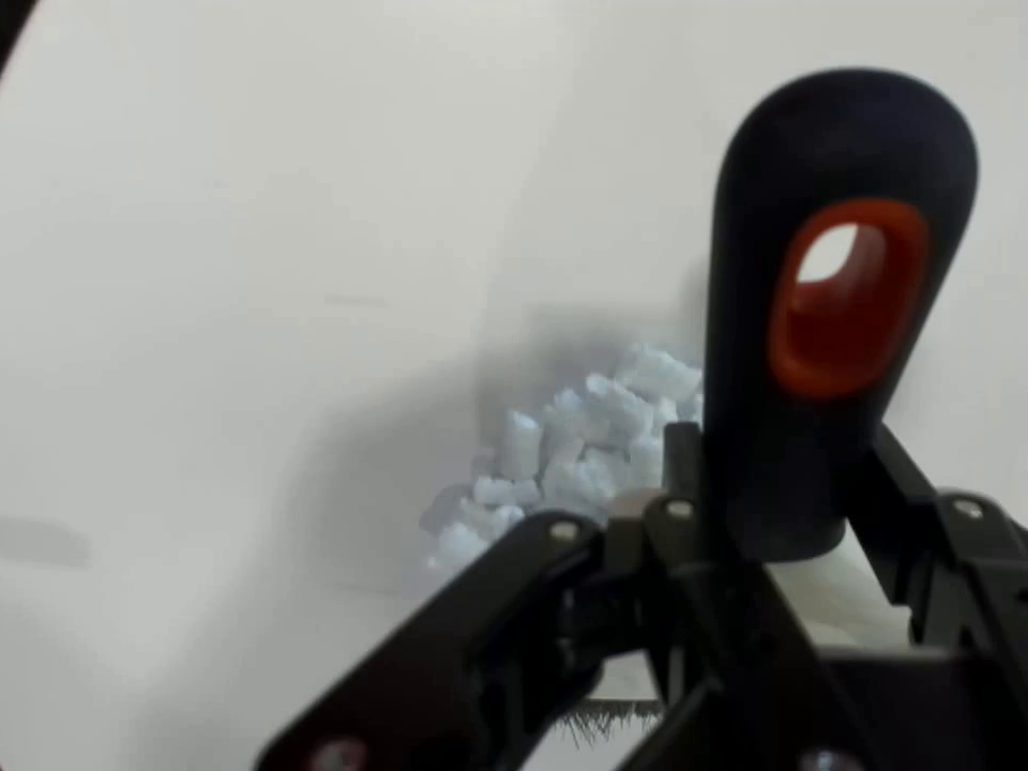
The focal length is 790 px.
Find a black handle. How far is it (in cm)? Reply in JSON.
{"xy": [850, 148], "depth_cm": 10.0}
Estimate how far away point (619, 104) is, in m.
0.288
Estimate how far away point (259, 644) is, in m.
0.356
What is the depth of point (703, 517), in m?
0.125
